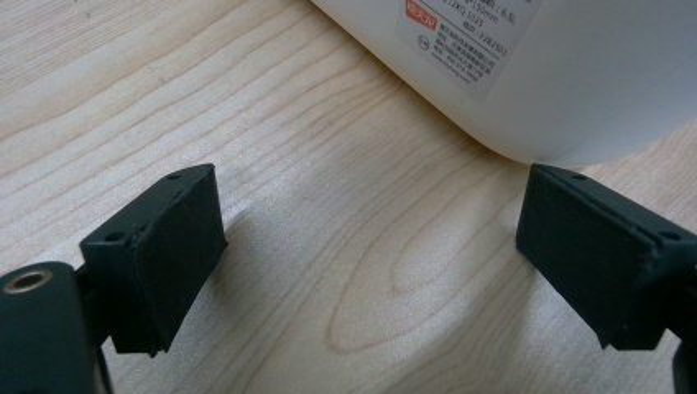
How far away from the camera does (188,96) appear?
126 mm

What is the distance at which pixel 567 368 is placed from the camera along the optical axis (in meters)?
0.101

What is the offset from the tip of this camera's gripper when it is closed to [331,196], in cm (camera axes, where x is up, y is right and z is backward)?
(-0.4, -1.0, -0.9)

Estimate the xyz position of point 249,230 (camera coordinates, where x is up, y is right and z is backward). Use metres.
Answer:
(-0.010, -0.031, -0.112)

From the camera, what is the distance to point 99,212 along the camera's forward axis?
0.110 m

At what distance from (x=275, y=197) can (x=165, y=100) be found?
0.178 feet

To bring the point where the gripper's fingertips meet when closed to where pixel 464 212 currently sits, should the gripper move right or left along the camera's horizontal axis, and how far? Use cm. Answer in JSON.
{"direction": "right", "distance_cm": 3.3}

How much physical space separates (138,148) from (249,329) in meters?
0.070

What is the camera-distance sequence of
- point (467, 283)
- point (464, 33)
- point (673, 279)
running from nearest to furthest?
point (673, 279) → point (464, 33) → point (467, 283)

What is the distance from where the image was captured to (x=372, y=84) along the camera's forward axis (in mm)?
131

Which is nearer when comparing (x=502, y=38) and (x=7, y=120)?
(x=502, y=38)

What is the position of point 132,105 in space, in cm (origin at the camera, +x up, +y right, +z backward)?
(3.2, -7.6, -12.4)

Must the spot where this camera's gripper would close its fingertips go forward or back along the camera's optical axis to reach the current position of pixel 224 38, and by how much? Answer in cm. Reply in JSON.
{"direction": "forward", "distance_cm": 2.8}

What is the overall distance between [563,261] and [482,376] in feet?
0.135

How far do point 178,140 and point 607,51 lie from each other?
11.9 centimetres

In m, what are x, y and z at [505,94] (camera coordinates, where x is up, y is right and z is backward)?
(0.025, 0.038, -0.087)

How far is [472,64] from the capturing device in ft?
0.286

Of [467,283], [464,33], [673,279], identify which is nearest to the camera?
[673,279]

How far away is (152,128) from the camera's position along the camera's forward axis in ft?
0.398

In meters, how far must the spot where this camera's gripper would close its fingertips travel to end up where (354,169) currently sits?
0.013

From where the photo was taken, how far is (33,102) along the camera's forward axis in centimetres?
12.3

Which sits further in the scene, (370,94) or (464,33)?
(370,94)

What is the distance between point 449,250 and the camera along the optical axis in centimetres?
11.2

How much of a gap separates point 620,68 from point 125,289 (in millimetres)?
100

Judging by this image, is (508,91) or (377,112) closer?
(508,91)

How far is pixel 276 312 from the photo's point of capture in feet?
0.340

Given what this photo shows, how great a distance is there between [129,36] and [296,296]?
0.117m
